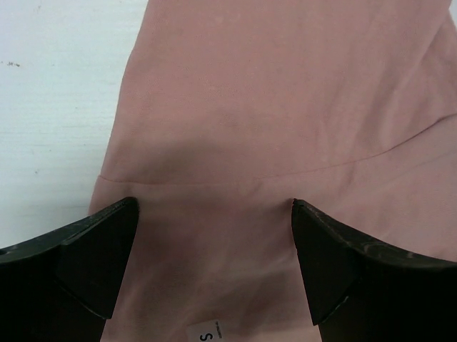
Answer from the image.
**Question:** Does the pink cloth at pixel (259, 103) lie left or right of the jaws?
**Answer:** right

**Question:** Distance of the pink cloth at pixel (259, 103) from the lens (cm)?
**Answer:** 15.5

